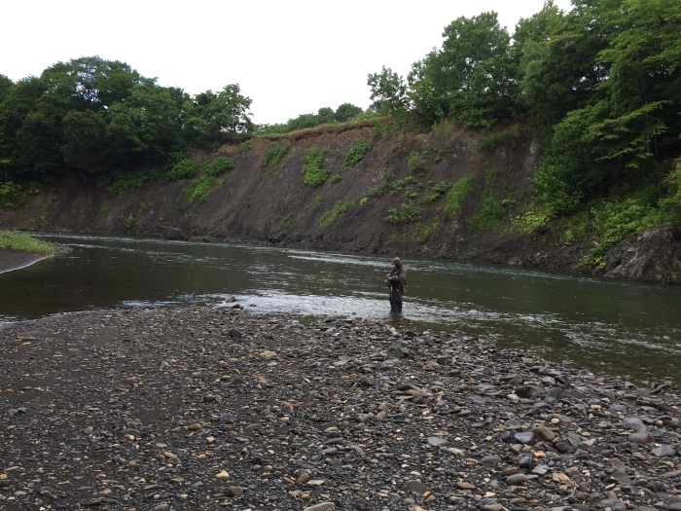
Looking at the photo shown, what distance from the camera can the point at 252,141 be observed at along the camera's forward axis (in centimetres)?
6738

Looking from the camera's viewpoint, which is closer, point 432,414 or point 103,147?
point 432,414

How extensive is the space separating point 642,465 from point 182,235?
54603 millimetres

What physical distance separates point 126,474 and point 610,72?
110 feet

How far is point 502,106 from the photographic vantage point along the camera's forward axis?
4597 cm

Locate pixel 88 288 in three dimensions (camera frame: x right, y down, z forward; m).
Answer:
(-9.18, 1.20, 19.11)

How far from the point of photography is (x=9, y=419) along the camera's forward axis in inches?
264

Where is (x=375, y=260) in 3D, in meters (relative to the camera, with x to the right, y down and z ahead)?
(2.29, 0.32, 34.81)

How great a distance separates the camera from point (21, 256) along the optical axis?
27531 mm

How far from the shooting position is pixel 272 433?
661 cm

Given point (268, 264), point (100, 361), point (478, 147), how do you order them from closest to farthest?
point (100, 361), point (268, 264), point (478, 147)

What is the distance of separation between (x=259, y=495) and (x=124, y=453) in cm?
184

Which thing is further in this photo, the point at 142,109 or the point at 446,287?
the point at 142,109

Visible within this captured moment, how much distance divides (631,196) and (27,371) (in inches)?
1271

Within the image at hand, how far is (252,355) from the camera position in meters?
10.4

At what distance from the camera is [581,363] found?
11.0m

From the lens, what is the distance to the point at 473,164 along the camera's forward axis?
44.0 meters

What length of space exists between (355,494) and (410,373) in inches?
171

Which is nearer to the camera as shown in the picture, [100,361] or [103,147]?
[100,361]

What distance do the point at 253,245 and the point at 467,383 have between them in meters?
39.7

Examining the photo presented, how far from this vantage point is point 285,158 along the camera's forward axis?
60812 millimetres

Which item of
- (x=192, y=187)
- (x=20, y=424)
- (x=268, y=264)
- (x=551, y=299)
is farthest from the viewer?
(x=192, y=187)

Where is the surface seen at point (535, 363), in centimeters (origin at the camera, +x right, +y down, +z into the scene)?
(390, 216, 1049)
